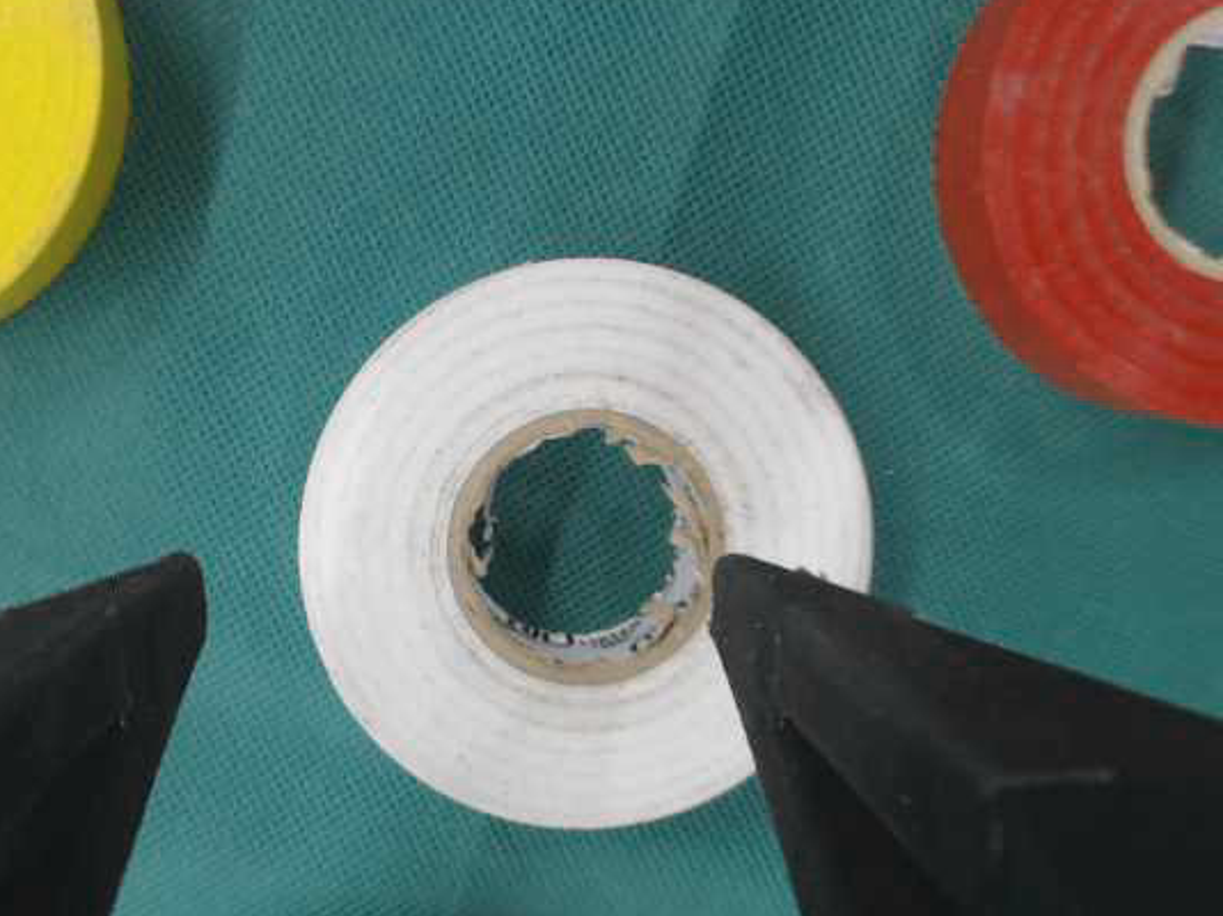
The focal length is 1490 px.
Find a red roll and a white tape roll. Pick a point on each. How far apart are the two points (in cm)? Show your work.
Red roll: pixel (1072, 262), depth ≈ 18.9 cm
White tape roll: pixel (543, 727), depth ≈ 19.5 cm
Difference across the image ≈ 9.0 cm
Depth difference = 19.5 - 18.9 = 0.6 cm
Distance = sqrt(difference across the image^2 + depth difference^2) = sqrt(9.0^2 + 0.6^2) = 9.0 cm
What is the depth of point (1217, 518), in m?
0.21
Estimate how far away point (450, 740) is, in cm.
19.4
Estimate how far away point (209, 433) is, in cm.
20.6
